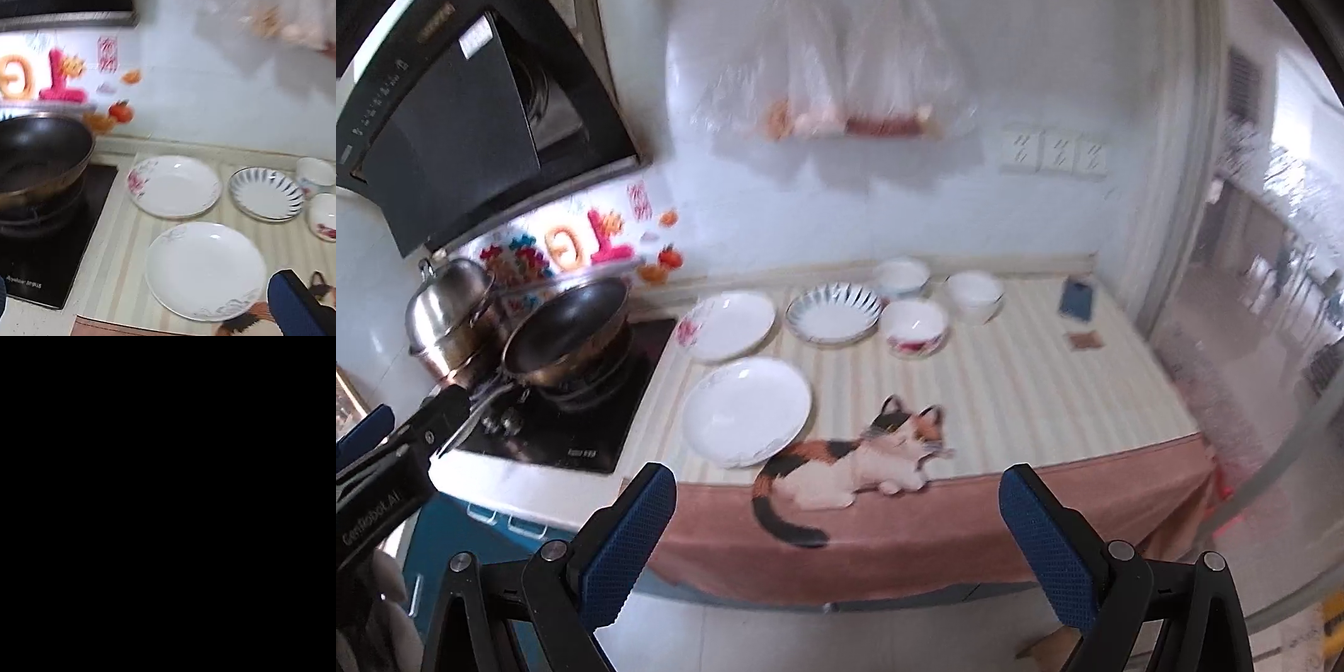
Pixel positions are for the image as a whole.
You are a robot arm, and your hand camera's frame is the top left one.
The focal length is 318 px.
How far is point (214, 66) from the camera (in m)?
0.654
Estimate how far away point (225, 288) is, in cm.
50.8
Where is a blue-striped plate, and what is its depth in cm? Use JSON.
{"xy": [266, 187], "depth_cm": 71.7}
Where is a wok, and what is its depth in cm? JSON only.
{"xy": [20, 158], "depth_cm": 67.5}
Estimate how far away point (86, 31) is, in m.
0.650
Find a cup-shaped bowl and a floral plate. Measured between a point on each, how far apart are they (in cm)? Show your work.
Cup-shaped bowl: at (316, 175), depth ≈ 69.6 cm
Floral plate: at (176, 186), depth ≈ 72.6 cm
Gap in the image plane ≈ 35.4 cm
Depth gap = 72.6 - 69.6 = 3.0 cm
Total distance = √(gap in the image plane² + depth gap²) = √(35.4² + 3.0²) = 35.5 cm
